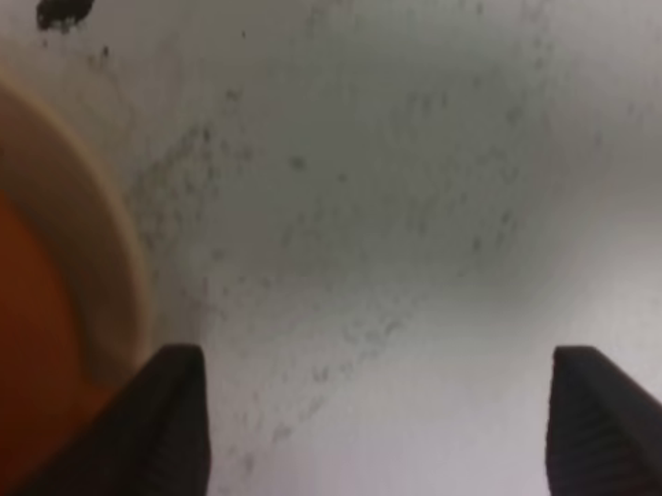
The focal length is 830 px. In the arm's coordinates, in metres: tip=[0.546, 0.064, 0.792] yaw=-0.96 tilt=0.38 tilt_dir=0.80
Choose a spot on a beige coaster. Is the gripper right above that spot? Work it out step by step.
Beige coaster: at (103, 221)
Going straight down, the gripper lands at: (394, 308)
Gap right in the picture: about -0.062 m
Gap up in the picture: about 0.018 m
Picture right, in the arm's axes = (cos(yaw), sin(yaw)) = (cos(-0.96), sin(-0.96)) = (0.574, -0.819)
Picture up, in the arm's axes = (-sin(yaw), cos(yaw)) = (0.819, 0.574)
Move = gap right * picture right + gap up * picture up = -0.062 * (0.574, -0.819) + 0.018 * (0.819, 0.574) = (-0.021, 0.061) m
New position = tip + move = (0.546, 0.064) + (-0.021, 0.061) = (0.525, 0.125) m
Distance to move = sqrt((-0.021)^2 + 0.061^2) = 0.065 m
Lined up (within 0.02 m)? 0.065 >= 0.02, so no
